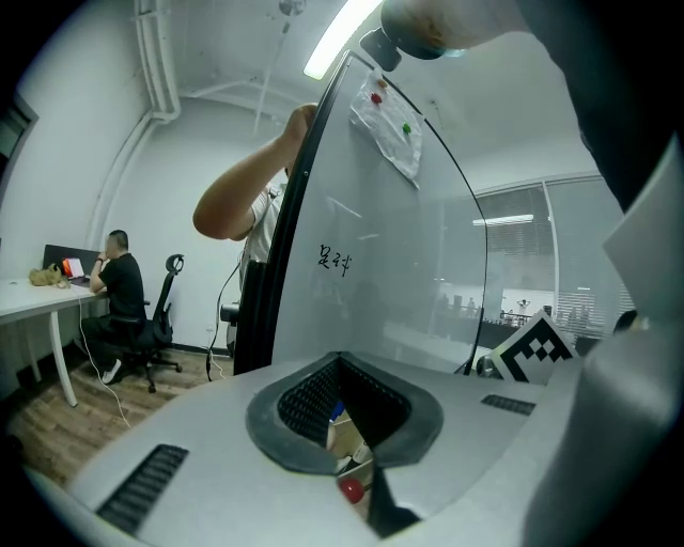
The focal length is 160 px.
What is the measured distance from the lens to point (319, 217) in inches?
7.32

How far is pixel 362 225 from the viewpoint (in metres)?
0.23

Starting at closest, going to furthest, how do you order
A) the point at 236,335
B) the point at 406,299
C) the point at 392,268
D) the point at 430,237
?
the point at 236,335 → the point at 392,268 → the point at 406,299 → the point at 430,237

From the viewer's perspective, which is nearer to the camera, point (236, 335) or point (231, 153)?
point (236, 335)

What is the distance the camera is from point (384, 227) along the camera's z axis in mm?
251

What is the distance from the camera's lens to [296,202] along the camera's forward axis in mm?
168

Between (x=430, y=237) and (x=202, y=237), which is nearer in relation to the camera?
(x=430, y=237)

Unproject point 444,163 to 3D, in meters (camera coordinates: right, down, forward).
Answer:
(0.347, -0.370, 0.422)

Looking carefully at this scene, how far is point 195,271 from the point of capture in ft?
4.80

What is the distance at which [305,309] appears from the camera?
0.596 ft

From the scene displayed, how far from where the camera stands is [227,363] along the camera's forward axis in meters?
1.53

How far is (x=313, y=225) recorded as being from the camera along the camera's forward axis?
18.3 cm

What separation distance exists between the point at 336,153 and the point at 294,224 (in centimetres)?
12.5

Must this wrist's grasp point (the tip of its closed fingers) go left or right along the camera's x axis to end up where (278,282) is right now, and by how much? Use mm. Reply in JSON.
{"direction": "left", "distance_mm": 73}

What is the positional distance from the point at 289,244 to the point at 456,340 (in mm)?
718

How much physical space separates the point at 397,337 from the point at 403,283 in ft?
0.34

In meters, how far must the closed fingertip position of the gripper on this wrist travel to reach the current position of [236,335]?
0.11

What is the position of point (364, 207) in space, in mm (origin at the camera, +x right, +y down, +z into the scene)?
(36, -98, 226)

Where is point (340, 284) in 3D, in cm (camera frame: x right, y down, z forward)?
(0.0, 1.4, 20.8)

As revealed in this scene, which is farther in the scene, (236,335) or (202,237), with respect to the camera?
(202,237)

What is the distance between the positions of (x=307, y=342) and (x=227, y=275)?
1983 millimetres

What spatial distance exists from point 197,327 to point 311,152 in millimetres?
2265

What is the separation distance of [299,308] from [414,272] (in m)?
0.24

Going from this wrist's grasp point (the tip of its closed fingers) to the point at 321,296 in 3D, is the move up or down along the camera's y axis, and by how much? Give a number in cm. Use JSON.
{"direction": "up", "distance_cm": 2.6}

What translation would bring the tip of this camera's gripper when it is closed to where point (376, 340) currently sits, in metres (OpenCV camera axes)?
(0.053, 0.057, 0.144)

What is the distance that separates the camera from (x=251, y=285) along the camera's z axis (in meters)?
0.14

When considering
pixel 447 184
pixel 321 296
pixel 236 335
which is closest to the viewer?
pixel 236 335
